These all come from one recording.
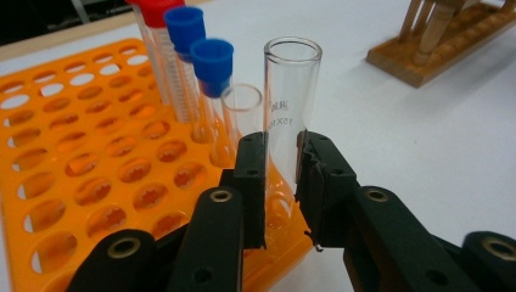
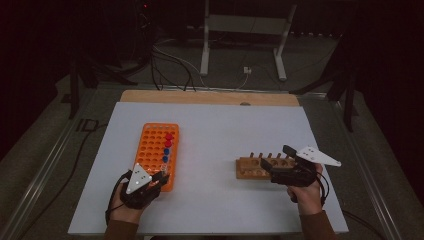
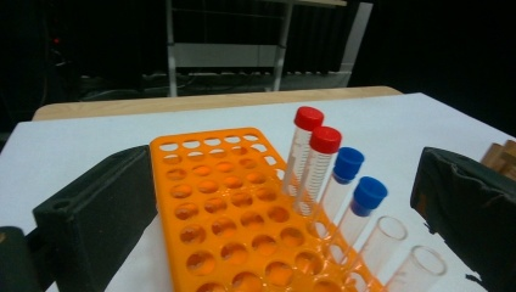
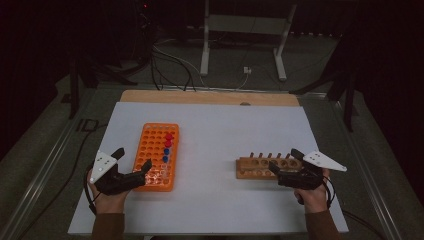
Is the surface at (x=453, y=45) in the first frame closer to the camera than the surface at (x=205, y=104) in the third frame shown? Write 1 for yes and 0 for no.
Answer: 1
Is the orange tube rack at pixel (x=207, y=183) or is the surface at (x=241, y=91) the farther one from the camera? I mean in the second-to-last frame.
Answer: The surface at (x=241, y=91)
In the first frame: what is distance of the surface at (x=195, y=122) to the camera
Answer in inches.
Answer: About 6.2 in
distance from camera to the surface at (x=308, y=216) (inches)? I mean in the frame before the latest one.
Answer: About 8.4 in
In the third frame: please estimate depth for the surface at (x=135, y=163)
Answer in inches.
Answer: About 3.0 in
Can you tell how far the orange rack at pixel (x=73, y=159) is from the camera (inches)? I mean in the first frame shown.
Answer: About 6.0 in
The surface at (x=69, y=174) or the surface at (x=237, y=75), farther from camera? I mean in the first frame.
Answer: The surface at (x=237, y=75)
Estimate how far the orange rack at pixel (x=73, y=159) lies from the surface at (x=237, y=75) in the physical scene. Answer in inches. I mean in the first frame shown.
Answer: About 7.2 in
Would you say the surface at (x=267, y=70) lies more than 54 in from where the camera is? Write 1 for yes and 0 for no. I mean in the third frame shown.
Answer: 1
